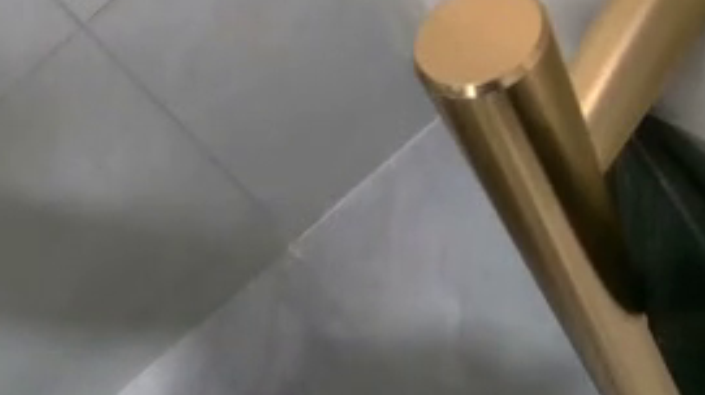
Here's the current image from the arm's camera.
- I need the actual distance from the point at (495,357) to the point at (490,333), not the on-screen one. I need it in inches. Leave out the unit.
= 0.9
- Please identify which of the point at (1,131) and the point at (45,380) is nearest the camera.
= point at (1,131)
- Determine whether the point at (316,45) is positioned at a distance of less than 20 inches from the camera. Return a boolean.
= false
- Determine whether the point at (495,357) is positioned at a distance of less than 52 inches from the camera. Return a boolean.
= true
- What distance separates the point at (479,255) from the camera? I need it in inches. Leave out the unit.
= 32.9
